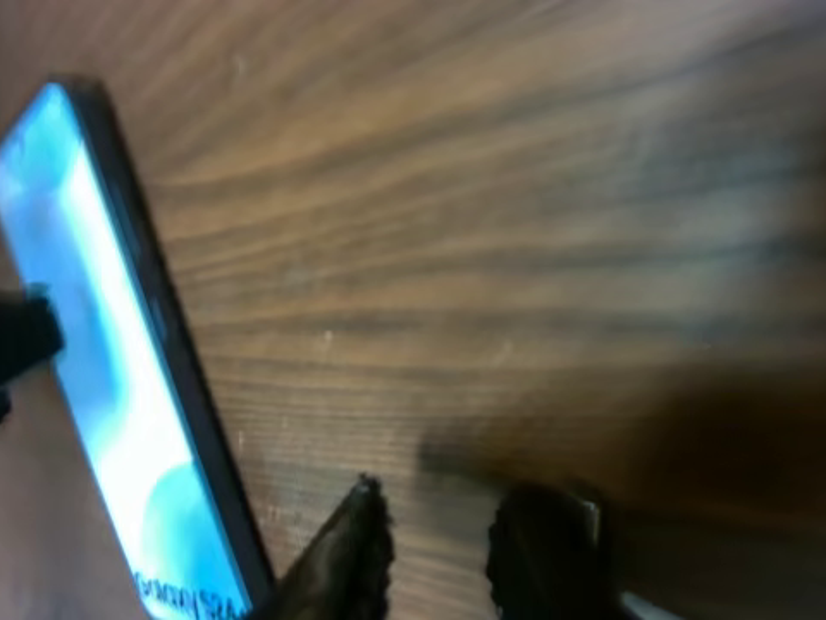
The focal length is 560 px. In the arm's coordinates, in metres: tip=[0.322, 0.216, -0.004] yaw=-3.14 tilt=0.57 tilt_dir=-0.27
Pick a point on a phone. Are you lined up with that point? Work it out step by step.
Phone: at (59, 173)
Spot straight below the gripper: (475, 490)
Error right in the image ~ -0.120 m
Error up in the image ~ 0.053 m
Image right, in the arm's axes = (cos(yaw), sin(yaw)) = (cos(-3.14), sin(-3.14)) = (-1.000, -0.002)
Image up, in the arm's axes = (-sin(yaw), cos(yaw)) = (0.002, -1.000)
Move = error right * image right + error up * image up = -0.120 * (-1.000, -0.002) + 0.053 * (0.002, -1.000) = (0.120, -0.053) m
Target = tip + move = (0.322, 0.216) + (0.120, -0.053) = (0.442, 0.163) m
Length of the move = sqrt(0.120**2 + (-0.053)**2) = 0.131 m
Lined up (within 0.02 m)? 0.131 >= 0.02, so no
